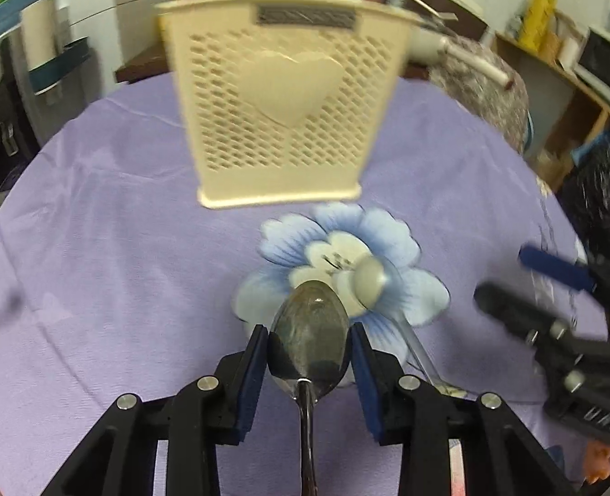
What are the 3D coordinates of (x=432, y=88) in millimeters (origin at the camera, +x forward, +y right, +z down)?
(390, 218, -278)

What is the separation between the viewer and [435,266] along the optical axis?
7.68 inches

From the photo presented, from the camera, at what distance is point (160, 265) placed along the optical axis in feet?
0.58

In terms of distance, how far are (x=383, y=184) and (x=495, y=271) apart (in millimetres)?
126

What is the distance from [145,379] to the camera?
13.1cm

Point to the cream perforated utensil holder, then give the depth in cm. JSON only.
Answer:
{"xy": [282, 118], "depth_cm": 16.0}

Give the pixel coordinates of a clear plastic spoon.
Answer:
(372, 279)

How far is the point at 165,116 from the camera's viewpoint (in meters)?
0.29

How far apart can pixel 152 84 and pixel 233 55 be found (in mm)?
352

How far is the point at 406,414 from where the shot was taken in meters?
0.07

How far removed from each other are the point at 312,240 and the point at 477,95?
694 mm

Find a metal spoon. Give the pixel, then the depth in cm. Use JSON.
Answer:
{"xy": [309, 344], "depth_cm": 11.5}

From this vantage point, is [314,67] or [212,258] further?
[212,258]

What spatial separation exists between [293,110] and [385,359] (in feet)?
0.47

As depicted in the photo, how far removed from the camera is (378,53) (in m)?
0.13

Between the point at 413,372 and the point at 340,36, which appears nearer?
the point at 340,36

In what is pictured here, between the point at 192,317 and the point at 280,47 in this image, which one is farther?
the point at 192,317

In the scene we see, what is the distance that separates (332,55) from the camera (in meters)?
0.13

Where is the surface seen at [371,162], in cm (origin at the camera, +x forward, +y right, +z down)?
(26.0, 6.5, -8.4)

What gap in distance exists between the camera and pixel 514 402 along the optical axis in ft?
0.43
